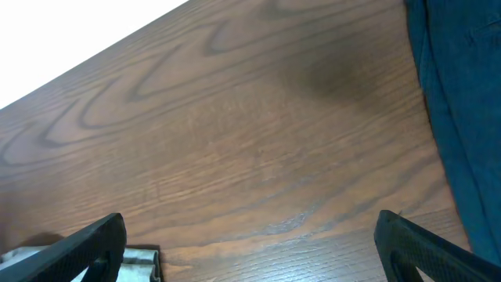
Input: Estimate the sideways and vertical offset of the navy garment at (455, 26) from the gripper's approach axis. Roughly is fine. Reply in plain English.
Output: Go 19 centimetres to the right and 7 centimetres up.
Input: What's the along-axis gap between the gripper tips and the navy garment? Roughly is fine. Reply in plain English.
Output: Still 19 centimetres.
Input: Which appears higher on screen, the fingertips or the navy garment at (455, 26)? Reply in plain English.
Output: The navy garment at (455, 26) is higher in the photo.
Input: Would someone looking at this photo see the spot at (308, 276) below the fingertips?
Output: Yes.
